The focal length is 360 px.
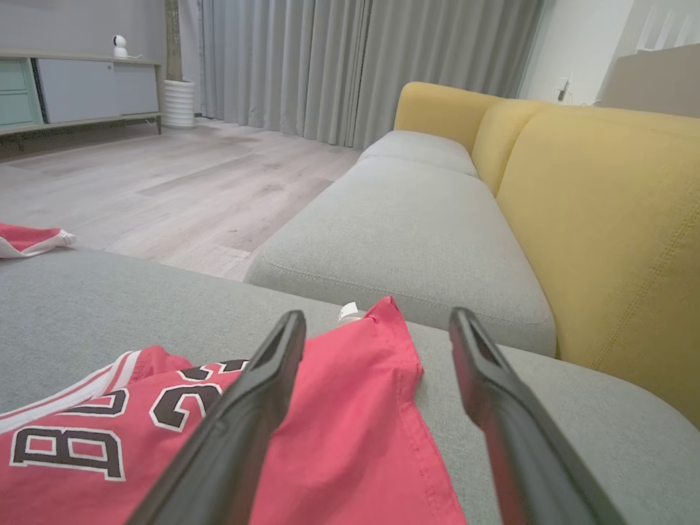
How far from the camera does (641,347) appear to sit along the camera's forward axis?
483 mm

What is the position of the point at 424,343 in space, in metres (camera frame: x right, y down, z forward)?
(0.087, 0.094, 0.406)

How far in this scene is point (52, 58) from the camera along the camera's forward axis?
1.937 m

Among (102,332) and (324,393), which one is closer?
(324,393)

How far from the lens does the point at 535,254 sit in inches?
32.60

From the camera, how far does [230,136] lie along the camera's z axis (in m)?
3.206

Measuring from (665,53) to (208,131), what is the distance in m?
3.109

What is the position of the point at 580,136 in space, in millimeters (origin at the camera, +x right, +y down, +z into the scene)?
(526, -288, 803)

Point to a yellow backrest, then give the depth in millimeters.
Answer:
[634,219], 502 millimeters

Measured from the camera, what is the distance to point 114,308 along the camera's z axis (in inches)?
14.77

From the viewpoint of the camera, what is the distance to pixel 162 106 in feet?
9.231

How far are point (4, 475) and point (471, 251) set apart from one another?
0.685 meters

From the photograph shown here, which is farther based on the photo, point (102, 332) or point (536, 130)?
point (536, 130)

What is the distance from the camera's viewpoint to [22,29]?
209.5cm

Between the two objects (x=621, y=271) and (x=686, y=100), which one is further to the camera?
(x=686, y=100)

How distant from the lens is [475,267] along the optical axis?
0.650 m

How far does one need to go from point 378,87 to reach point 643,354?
132.81 inches

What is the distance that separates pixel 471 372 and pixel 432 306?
0.500m
